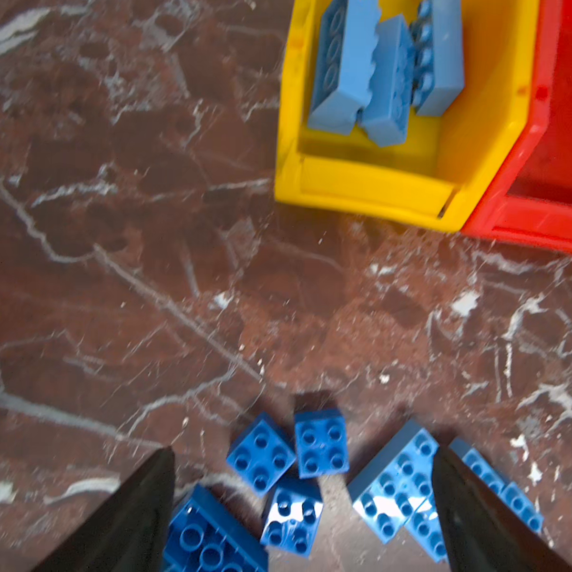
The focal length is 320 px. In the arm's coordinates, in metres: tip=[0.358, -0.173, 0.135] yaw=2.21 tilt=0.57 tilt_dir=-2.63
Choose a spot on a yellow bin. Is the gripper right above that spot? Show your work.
Yellow bin: pixel (420, 181)
Where the gripper would land: (284, 383)
Error right in the image: about 0.077 m
Error up in the image: about 0.116 m
Image right, in the arm's axes = (cos(yaw), sin(yaw)) = (cos(2.21), sin(2.21)) = (-0.597, 0.803)
Image up, in the arm's axes = (-sin(yaw), cos(yaw)) = (-0.803, -0.597)
Move = error right * image right + error up * image up = 0.077 * (-0.597, 0.803) + 0.116 * (-0.803, -0.597) = (-0.139, -0.007) m
New position = tip + move = (0.358, -0.173) + (-0.139, -0.007) = (0.219, -0.180) m
Distance to move = sqrt((-0.139)^2 + (-0.007)^2) = 0.139 m
Lined up (within 0.02 m)? 0.139 >= 0.02, so no
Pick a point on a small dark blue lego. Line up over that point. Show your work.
Small dark blue lego: pixel (321, 444)
Where the gripper would land: (284, 383)
Error right in the image: about 0.023 m
Error up in the image: about -0.032 m
Image right, in the arm's axes = (cos(yaw), sin(yaw)) = (cos(2.21), sin(2.21)) = (-0.597, 0.803)
Image up, in the arm's axes = (-sin(yaw), cos(yaw)) = (-0.803, -0.597)
Move = error right * image right + error up * image up = 0.023 * (-0.597, 0.803) + (-0.032) * (-0.803, -0.597) = (0.012, 0.038) m
New position = tip + move = (0.358, -0.173) + (0.012, 0.038) = (0.370, -0.135) m
Distance to move = sqrt(0.012^2 + 0.038^2) = 0.040 m
Lined up before the move (within 0.02 m)? 0.040 >= 0.02, so no
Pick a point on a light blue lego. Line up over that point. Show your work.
Light blue lego: pixel (435, 28)
Where the gripper would land: (284, 383)
Error right in the image: about 0.093 m
Error up in the image: about 0.211 m
Image right, in the arm's axes = (cos(yaw), sin(yaw)) = (cos(2.21), sin(2.21)) = (-0.597, 0.803)
Image up, in the arm's axes = (-sin(yaw), cos(yaw)) = (-0.803, -0.597)
Move = error right * image right + error up * image up = 0.093 * (-0.597, 0.803) + 0.211 * (-0.803, -0.597) = (-0.225, -0.051) m
New position = tip + move = (0.358, -0.173) + (-0.225, -0.051) = (0.133, -0.224) m
Distance to move = sqrt((-0.225)^2 + (-0.051)^2) = 0.231 m
Lined up before the move (within 0.02 m)? 0.231 >= 0.02, so no
